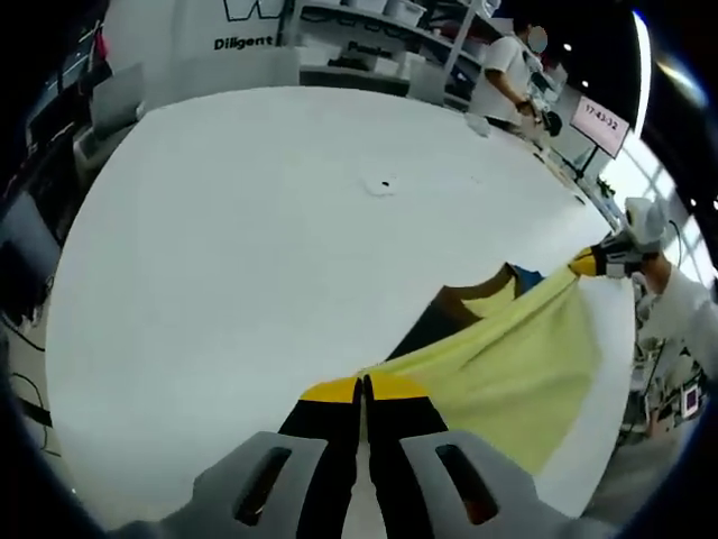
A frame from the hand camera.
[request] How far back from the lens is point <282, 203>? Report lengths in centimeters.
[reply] 23.9 cm.
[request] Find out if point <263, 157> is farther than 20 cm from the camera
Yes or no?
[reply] Yes.
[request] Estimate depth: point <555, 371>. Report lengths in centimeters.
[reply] 17.2 cm.
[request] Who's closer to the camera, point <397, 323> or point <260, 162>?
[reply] Point <397, 323>.
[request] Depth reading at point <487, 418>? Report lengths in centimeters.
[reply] 13.5 cm.
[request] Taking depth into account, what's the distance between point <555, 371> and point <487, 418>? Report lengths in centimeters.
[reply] 11.5 cm.
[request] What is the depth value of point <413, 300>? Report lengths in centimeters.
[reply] 20.7 cm.
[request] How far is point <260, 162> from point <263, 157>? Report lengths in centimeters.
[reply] 1.4 cm.
